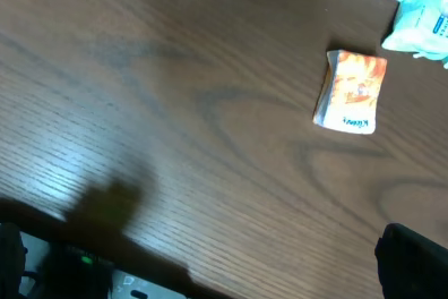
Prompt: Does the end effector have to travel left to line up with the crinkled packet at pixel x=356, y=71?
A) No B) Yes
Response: A

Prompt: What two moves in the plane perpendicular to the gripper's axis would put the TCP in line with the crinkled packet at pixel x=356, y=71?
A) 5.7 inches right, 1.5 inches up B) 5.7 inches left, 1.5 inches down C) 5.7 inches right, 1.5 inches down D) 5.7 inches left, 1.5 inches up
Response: C

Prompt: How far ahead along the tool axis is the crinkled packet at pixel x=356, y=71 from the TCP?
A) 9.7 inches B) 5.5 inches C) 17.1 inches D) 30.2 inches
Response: A

